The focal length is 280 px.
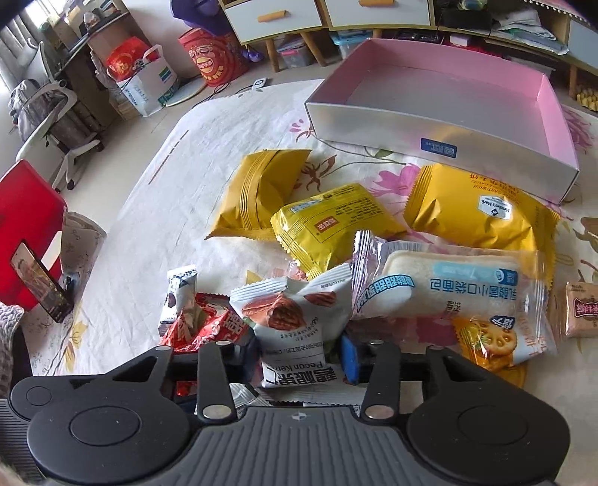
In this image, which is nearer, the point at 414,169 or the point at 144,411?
the point at 144,411

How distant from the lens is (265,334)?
0.405 ft

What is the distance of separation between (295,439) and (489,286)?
0.131 meters

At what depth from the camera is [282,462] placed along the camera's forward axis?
0.042 meters

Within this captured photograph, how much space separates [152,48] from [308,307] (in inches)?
65.82

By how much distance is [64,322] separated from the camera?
0.359m

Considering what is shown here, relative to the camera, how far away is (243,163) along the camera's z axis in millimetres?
230

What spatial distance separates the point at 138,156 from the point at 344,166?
1294 mm

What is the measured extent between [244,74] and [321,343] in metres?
1.430

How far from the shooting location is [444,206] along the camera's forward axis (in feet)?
0.511

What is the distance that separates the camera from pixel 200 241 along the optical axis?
26.0cm

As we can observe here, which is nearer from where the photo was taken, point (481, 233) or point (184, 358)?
point (184, 358)

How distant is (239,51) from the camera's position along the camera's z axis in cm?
103.8

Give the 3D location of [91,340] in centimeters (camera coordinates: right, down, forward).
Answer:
(-24.5, 9.0, 24.9)

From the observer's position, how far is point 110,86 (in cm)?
114.6

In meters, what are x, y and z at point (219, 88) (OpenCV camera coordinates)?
(-0.403, -0.877, 1.139)

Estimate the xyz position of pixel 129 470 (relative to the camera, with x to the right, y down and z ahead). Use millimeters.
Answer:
(-31, 37, 32)

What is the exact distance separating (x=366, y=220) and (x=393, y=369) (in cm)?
12.3

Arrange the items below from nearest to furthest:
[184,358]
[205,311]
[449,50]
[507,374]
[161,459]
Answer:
[161,459] < [184,358] < [507,374] < [205,311] < [449,50]

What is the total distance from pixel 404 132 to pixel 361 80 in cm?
15.6

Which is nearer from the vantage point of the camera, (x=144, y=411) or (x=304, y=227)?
(x=144, y=411)

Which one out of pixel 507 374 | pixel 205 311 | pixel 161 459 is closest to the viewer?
pixel 161 459

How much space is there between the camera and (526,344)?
0.115m
